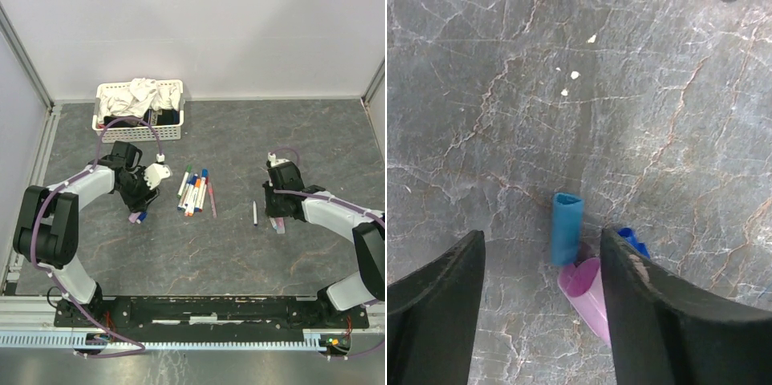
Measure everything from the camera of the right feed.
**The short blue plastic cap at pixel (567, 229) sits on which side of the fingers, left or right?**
Right.

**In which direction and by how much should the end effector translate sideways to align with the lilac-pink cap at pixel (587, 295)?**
Right: 1.9 cm.

